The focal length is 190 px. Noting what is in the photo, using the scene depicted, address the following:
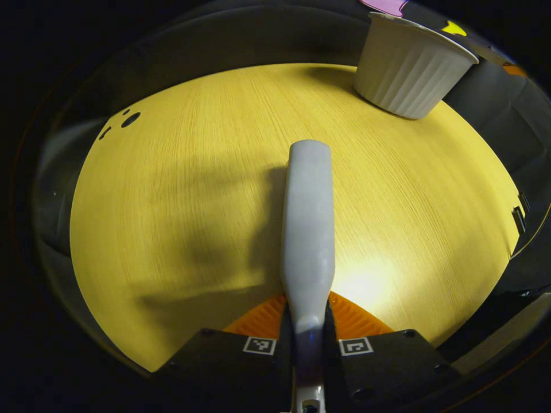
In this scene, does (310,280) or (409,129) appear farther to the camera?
(409,129)

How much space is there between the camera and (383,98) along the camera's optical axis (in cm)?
22.2

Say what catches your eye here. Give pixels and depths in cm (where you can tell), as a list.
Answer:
- white ribbed plastic garbage bin (410, 71)
- pale grey plastic broom handle (307, 229): 11.1 cm
- yellow wood-grain desk (183, 189): 18.5 cm

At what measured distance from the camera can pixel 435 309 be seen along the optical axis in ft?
0.389

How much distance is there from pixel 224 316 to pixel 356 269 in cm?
13.3

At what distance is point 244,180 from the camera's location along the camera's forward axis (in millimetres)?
186

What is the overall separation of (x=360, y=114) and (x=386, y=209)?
183mm

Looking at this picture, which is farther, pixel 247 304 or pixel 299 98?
pixel 299 98

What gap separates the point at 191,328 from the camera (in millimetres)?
129

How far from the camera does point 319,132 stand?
0.213 m

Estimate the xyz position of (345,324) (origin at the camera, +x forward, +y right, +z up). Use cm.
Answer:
(7.9, 3.7, -7.8)

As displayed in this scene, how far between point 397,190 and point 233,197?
18.4 centimetres

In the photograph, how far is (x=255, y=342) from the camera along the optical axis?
6.5 cm

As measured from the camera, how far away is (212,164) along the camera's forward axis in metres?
0.195

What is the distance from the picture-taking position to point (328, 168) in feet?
0.439

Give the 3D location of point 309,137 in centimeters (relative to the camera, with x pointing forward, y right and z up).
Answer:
(20.9, 3.8, 9.7)

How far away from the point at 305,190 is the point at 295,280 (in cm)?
6.7

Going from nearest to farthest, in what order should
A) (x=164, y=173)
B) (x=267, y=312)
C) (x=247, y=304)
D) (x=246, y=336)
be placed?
(x=246, y=336)
(x=267, y=312)
(x=247, y=304)
(x=164, y=173)
